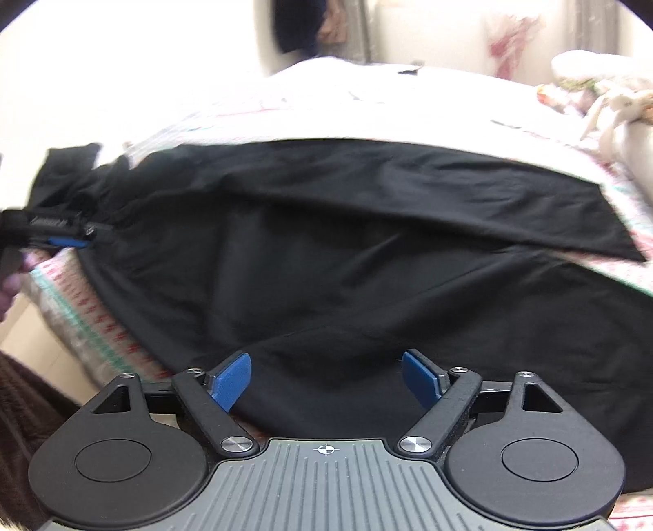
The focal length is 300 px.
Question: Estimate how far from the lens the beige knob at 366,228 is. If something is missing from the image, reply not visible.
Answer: not visible

